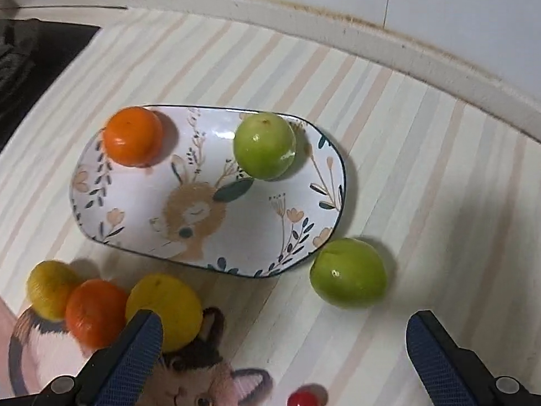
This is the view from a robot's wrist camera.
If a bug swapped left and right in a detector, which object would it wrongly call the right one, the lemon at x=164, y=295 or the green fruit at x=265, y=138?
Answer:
The lemon
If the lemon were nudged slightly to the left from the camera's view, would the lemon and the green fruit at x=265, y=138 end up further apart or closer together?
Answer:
Further apart
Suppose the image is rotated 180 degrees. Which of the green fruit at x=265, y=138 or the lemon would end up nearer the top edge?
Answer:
The lemon
